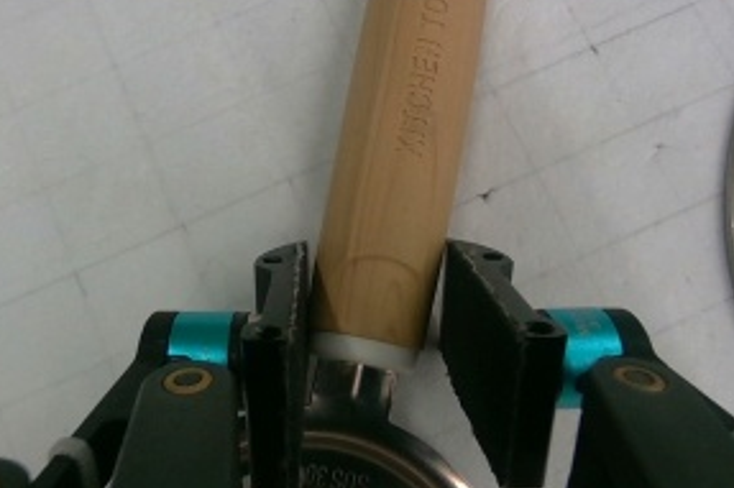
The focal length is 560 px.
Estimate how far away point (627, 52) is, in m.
0.12
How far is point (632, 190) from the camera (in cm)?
11.2
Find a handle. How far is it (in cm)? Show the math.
Pixel: (405, 116)
Edges: (338, 145), (458, 169)
Apparent span = √((458 - 338)² + (169 - 145)²) = 122 px
Actual span ≈ 2.1 cm
Depth = focal length · actual span / apparent span = 560 · 2.1 / 122 = 9.6 cm
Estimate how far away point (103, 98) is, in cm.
11.9
